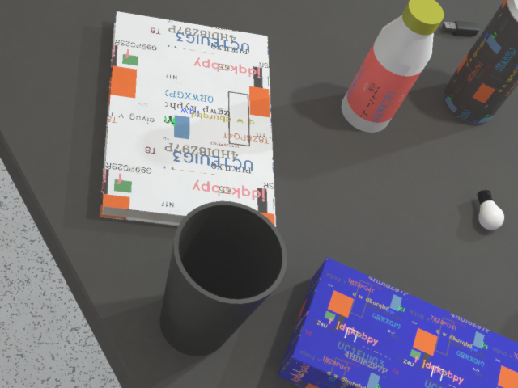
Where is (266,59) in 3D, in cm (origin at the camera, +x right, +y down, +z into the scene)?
(0.7, -11.9, 82.6)

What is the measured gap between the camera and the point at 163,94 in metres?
0.775

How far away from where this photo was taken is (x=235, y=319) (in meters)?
0.610

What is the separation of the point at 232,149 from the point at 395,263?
163 mm

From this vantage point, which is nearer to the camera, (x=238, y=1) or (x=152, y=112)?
(x=152, y=112)

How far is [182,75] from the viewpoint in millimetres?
791

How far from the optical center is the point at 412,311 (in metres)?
0.702

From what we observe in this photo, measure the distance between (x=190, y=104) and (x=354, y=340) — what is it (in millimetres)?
242

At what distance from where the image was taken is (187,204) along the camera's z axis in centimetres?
72.4

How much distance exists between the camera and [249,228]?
631mm

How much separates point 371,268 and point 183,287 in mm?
217

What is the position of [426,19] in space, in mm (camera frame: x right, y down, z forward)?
(132, -137, 732)

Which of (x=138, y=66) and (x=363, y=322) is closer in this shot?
(x=363, y=322)

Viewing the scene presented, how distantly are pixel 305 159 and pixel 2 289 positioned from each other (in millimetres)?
717

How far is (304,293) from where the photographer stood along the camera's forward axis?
0.729 metres

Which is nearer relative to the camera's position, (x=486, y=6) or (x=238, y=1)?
(x=238, y=1)

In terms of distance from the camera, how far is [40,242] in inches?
55.77
